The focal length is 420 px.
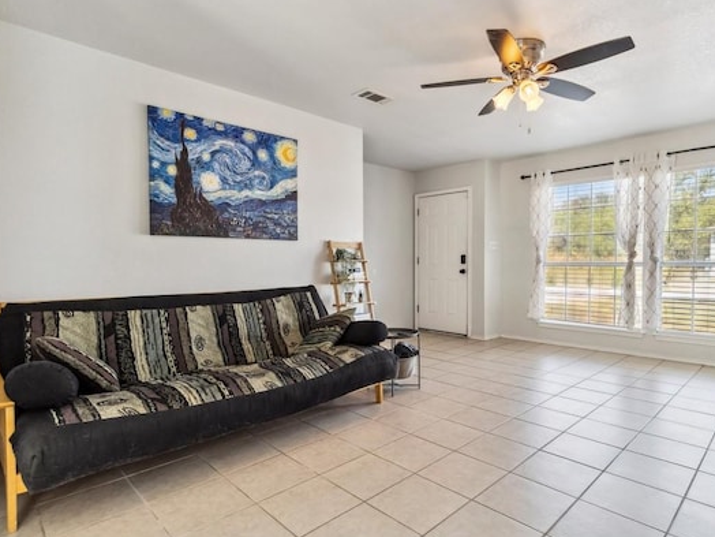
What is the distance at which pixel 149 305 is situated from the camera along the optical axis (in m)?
2.81

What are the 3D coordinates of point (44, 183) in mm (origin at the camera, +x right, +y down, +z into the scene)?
(-1845, -501, 2632)

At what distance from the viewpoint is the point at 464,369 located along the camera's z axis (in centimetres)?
409

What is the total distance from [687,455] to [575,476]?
0.74 m

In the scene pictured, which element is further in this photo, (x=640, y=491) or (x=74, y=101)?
(x=74, y=101)

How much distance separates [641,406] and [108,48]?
4.37m

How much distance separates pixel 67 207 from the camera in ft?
8.88

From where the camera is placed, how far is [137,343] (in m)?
2.61

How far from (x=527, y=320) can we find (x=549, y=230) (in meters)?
1.21

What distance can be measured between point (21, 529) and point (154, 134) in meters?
2.31

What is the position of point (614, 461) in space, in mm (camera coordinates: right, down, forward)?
(1381, 1032, 2201)

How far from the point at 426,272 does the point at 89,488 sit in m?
4.83

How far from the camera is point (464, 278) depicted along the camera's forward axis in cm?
577

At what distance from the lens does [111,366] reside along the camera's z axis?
2472 millimetres

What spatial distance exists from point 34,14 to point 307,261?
7.89 feet

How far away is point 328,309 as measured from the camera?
4.16 metres

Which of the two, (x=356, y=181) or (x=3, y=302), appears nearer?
(x=3, y=302)

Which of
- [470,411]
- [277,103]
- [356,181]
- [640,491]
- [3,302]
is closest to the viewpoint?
[640,491]

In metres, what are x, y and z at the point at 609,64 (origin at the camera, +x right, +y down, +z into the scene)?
(1.70, -1.37, 2.75)

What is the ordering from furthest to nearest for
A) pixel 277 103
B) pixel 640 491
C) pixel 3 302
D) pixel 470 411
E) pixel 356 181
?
pixel 356 181 > pixel 277 103 > pixel 470 411 > pixel 3 302 > pixel 640 491

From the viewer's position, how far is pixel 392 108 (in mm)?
3688

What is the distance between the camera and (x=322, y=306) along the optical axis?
3.62 m

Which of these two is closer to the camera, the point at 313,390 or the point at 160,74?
the point at 313,390
